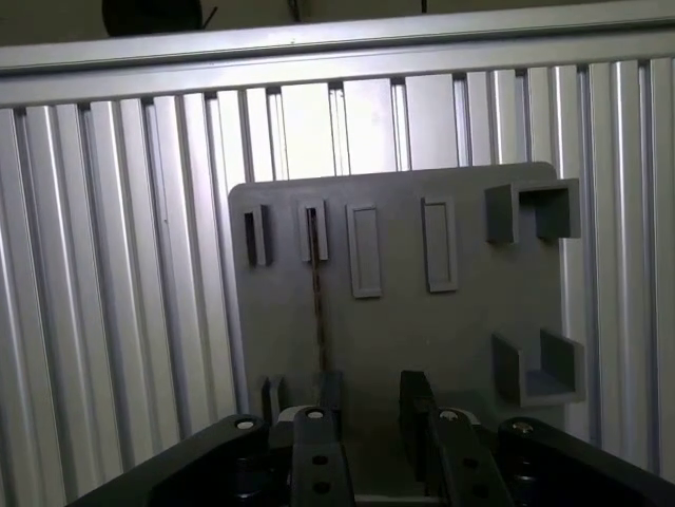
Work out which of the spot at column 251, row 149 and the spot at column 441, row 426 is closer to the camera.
The spot at column 441, row 426.
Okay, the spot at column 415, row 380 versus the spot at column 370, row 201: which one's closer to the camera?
The spot at column 415, row 380.
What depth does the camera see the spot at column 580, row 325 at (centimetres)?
27.5 centimetres.
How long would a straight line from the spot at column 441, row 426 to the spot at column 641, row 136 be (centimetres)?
26.4 centimetres.
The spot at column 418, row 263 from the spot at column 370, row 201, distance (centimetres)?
4.9 centimetres.
